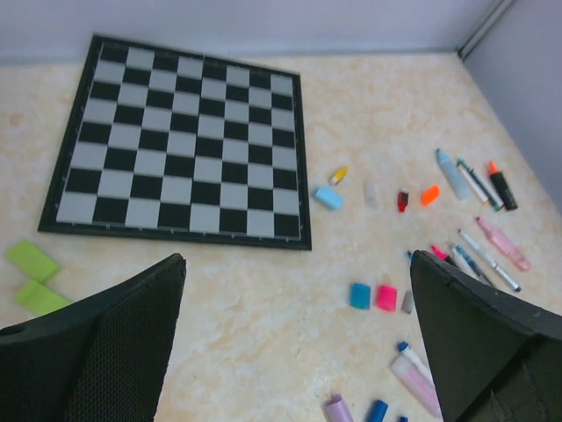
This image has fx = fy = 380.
How far off is point (x=536, y=202) from whoever took this picture?
[1] 69.0 centimeters [2] 150.9 centimeters
1
Can you tell how far point (x=85, y=172) is from the camera?
[1] 98.0 centimeters [2] 431.1 centimeters [3] 46.7 centimeters [4] 205.5 centimeters
3
Estimate the distance between the camera and point (x=385, y=162).
[1] 14.8 centimeters [2] 38.9 centimeters [3] 24.0 centimeters [4] 63.1 centimeters
4
